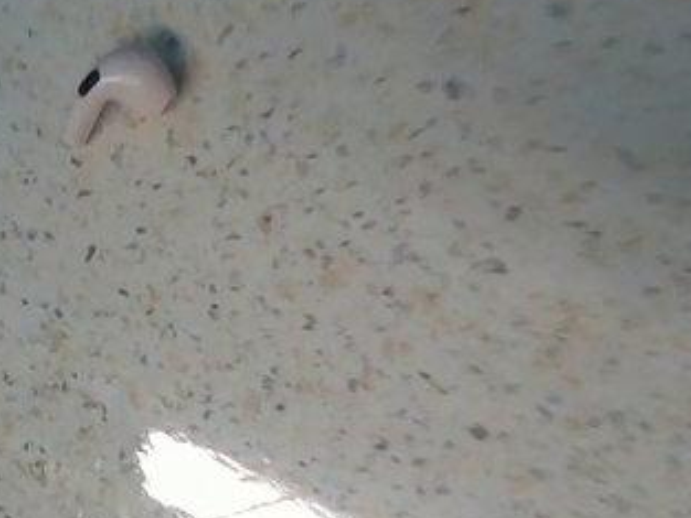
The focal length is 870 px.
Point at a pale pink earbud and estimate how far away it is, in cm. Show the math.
Pixel: (131, 78)
Endpoints: (73, 107), (168, 70)
Span in the image = sqrt((168 - 73)**2 + (107 - 70)**2) = 102 px
True span ~ 2.3 cm
Depth = focal length * true span / span in the image = 870 * 2.3 / 102 = 19.6 cm
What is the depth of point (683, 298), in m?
0.178
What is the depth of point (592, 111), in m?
0.177
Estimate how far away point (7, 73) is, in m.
0.208
